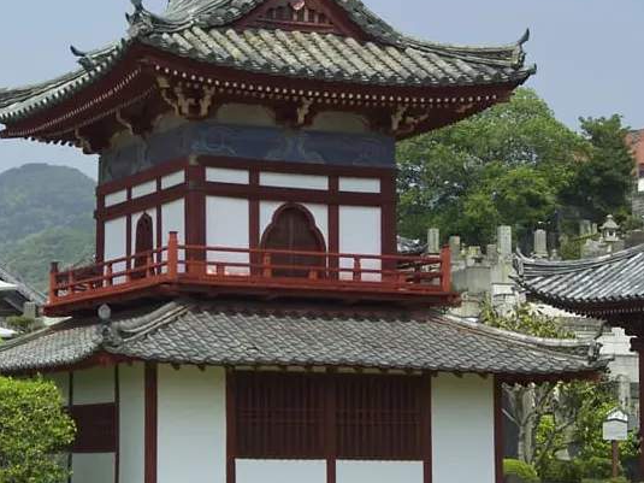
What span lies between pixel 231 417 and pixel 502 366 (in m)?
4.78

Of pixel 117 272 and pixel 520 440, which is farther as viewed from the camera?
pixel 520 440

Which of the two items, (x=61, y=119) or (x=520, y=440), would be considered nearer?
(x=61, y=119)

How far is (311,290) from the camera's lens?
28761 millimetres

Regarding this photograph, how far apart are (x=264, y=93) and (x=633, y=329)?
11.7 m

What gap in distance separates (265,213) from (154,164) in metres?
2.40

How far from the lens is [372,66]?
29686 mm

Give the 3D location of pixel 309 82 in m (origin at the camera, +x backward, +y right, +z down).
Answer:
(-28.33, -0.21, -2.79)

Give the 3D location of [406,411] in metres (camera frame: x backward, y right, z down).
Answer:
(-28.49, 1.48, 2.99)

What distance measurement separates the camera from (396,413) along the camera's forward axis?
93.2ft

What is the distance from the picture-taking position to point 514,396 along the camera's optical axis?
175 feet

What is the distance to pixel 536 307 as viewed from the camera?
6109cm

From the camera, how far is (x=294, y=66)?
2821cm

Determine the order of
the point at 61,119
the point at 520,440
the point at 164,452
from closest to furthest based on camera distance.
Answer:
the point at 164,452, the point at 61,119, the point at 520,440

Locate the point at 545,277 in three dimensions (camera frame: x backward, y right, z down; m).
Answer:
(-36.21, 4.98, 0.81)

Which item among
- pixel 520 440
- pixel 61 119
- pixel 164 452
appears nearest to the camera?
pixel 164 452

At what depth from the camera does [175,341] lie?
26.0m

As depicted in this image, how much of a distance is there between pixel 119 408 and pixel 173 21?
6.82m

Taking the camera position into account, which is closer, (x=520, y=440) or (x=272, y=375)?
(x=272, y=375)

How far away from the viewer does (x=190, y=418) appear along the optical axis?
2661cm

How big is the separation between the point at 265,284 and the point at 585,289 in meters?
9.82

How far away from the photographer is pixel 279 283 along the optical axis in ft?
92.8

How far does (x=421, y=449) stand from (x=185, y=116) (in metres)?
7.23
